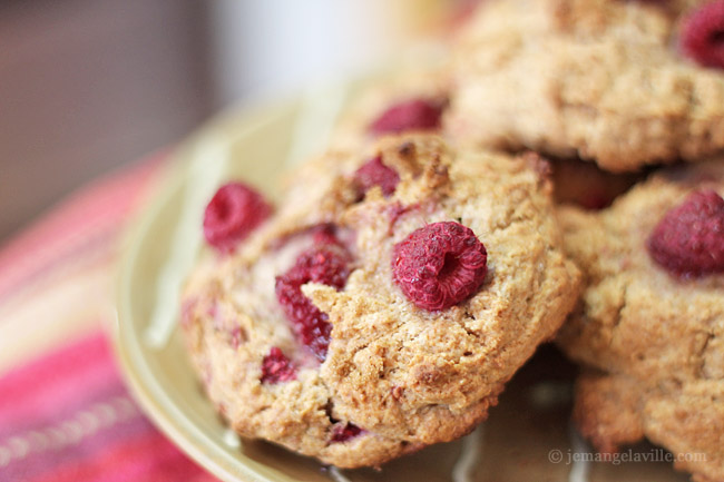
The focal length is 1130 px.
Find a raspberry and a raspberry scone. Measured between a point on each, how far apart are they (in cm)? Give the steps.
Raspberry: pixel (301, 305), depth ≈ 23.5 cm
Raspberry scone: pixel (382, 298), depth ≈ 22.9 cm
Difference across the image ≈ 1.7 cm
Depth difference = 23.5 - 22.9 = 0.6 cm
Total distance = √(difference across the image² + depth difference²) = √(1.7² + 0.6²) = 1.8 cm
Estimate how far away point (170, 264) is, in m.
0.306
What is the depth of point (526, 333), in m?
0.224
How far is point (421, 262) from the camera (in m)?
0.220
